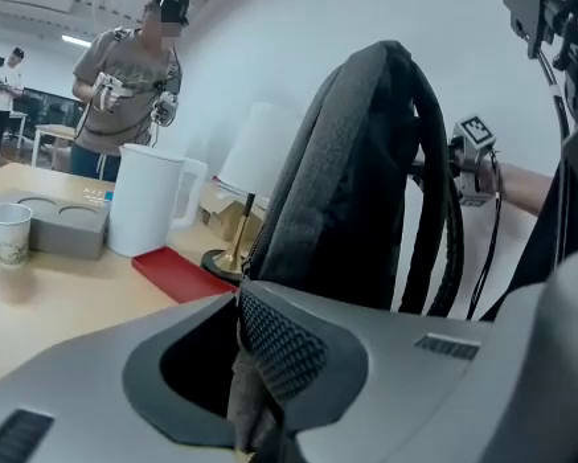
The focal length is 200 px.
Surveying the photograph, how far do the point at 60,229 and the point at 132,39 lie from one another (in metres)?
0.97

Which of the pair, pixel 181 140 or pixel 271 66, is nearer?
pixel 271 66

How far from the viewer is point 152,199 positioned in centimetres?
32.5

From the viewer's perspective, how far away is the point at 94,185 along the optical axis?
0.52 metres

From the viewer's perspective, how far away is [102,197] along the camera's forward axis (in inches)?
18.69

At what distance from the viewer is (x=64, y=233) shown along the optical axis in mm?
211

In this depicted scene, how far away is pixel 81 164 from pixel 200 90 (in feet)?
3.74

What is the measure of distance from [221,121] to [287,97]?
0.53 m

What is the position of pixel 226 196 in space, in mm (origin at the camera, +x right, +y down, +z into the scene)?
(-201, -112, 623)

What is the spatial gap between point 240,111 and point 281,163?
0.82 metres

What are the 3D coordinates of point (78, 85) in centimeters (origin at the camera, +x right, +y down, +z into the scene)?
(-94.2, -63.9, 42.4)

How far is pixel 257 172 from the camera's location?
13.39 inches

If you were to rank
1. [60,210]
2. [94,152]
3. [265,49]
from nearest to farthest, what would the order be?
[60,210] < [94,152] < [265,49]

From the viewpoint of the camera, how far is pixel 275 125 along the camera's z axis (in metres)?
0.33

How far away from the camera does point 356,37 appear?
53.5cm

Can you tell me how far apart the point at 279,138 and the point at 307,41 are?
750mm

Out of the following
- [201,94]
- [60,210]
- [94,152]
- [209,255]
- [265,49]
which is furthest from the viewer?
[201,94]

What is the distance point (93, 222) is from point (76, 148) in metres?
0.94

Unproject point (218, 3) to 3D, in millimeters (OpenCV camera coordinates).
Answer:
(-600, -2431, 1187)

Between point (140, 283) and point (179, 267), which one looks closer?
point (140, 283)

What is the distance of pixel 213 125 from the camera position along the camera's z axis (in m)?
1.10

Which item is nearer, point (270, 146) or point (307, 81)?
point (270, 146)

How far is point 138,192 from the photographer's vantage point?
0.30m
